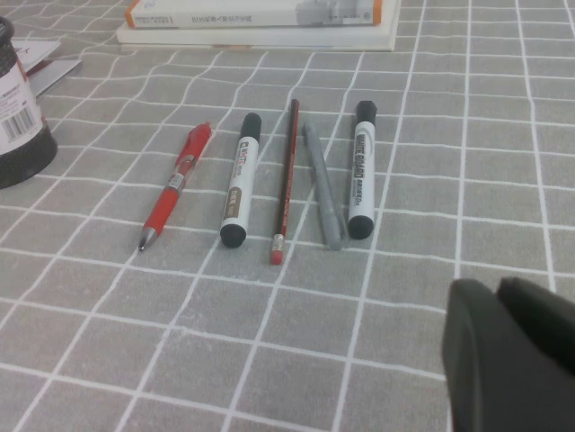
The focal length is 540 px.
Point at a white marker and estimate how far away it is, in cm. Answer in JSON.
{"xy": [238, 202], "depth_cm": 34.3}
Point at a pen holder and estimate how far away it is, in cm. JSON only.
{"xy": [29, 148], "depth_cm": 40.9}
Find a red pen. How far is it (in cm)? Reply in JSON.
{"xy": [199, 137], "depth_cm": 42.2}
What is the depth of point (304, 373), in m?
0.261
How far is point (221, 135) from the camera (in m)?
0.435
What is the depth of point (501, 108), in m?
0.429
